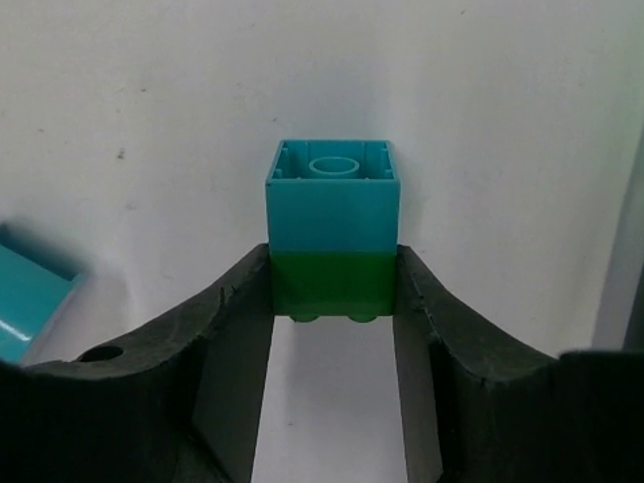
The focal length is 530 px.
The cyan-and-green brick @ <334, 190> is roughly 32 millimetres across.
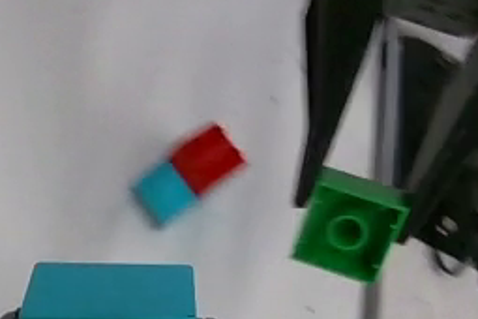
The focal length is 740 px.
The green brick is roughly 31 millimetres across.
